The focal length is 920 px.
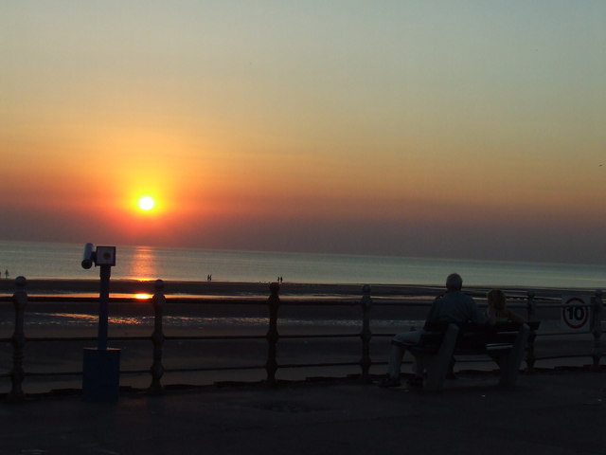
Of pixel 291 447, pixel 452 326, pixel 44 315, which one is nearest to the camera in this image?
pixel 291 447

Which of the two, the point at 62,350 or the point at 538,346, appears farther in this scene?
the point at 538,346

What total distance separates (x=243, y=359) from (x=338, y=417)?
1311 centimetres

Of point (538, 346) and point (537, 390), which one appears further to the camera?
point (538, 346)

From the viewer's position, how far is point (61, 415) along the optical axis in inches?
338

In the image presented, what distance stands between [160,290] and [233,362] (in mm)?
11091

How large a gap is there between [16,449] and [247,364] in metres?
14.1

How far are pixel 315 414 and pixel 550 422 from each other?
231 centimetres

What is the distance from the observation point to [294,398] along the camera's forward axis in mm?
10312

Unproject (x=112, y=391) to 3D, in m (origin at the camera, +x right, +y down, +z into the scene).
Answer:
(-1.97, 1.70, 9.52)

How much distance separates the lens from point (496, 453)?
748cm

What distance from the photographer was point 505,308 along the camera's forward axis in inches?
485

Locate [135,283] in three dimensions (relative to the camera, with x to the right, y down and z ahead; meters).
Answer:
(-13.64, 4.60, 75.25)

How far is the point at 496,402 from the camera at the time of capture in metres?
10.5

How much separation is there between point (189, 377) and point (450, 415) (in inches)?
350

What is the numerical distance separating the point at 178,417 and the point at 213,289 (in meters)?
61.7

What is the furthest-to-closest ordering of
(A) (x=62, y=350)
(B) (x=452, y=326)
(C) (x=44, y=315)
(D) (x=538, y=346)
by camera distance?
1. (C) (x=44, y=315)
2. (D) (x=538, y=346)
3. (A) (x=62, y=350)
4. (B) (x=452, y=326)

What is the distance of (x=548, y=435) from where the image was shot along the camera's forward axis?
837cm

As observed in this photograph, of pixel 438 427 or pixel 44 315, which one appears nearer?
pixel 438 427

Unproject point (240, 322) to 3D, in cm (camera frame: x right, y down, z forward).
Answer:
(-243, 373, 3616)

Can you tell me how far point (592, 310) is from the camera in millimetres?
14508

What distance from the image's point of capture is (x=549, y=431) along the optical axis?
8.55 metres

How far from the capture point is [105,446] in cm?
720
